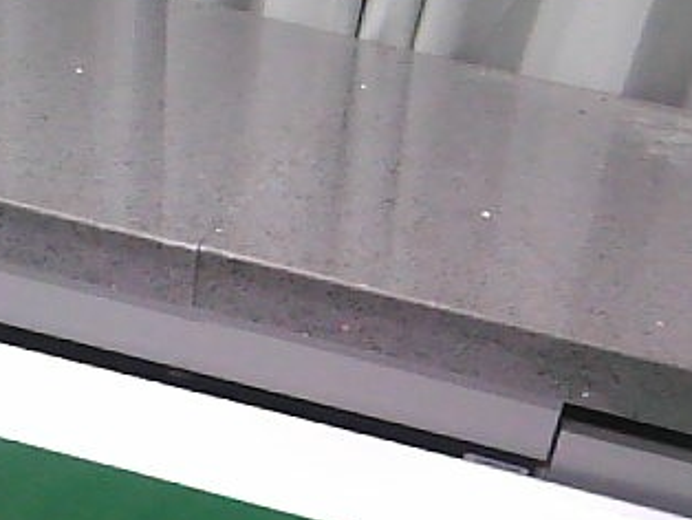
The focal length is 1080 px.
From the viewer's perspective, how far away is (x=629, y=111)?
1070mm

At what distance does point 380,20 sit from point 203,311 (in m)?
0.594

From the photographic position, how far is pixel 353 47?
1.109m

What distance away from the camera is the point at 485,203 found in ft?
2.478

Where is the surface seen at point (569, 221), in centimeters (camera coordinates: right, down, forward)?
(15.4, -2.6, 75.1)

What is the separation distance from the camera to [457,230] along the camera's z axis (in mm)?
701

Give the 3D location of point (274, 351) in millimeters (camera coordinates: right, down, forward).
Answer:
(-42, 53, 631)

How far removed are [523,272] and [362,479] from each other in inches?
6.44

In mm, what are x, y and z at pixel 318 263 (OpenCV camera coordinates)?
(-16, 2, 617)

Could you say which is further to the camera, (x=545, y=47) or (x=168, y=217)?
(x=545, y=47)

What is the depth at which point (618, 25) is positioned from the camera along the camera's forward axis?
42.61 inches

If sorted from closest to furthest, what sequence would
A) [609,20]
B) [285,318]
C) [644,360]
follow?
1. [644,360]
2. [285,318]
3. [609,20]

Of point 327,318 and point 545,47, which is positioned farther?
point 545,47

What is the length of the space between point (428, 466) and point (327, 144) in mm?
296

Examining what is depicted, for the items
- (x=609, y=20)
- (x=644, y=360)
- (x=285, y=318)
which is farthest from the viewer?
(x=609, y=20)

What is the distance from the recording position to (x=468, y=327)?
59.0cm

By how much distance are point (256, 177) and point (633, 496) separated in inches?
12.39

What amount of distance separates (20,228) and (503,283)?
28.0 centimetres

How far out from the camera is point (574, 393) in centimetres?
59.1

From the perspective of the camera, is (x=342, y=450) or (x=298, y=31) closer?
(x=342, y=450)

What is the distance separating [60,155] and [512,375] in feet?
1.048

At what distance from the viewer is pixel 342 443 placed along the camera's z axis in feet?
2.022

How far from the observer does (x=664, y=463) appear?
0.609 m
